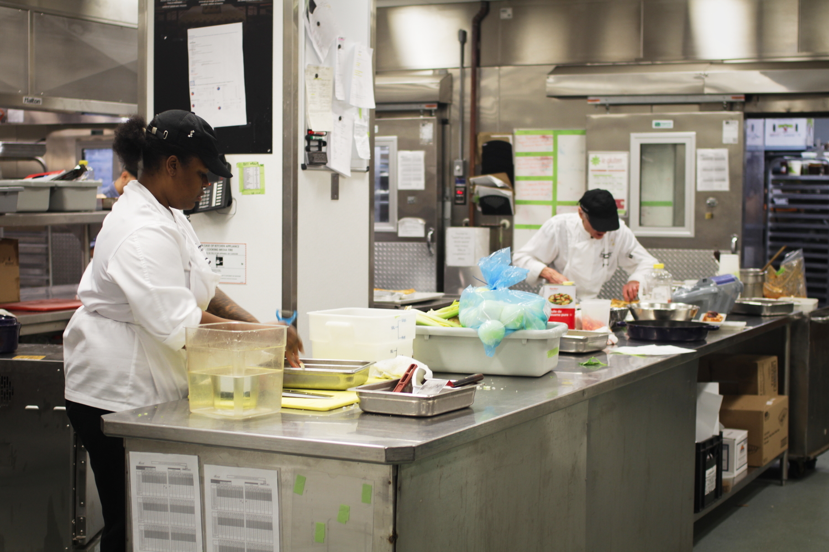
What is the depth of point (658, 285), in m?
4.164
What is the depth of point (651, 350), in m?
3.209
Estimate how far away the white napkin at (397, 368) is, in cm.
224.6
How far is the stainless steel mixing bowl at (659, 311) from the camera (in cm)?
381.8
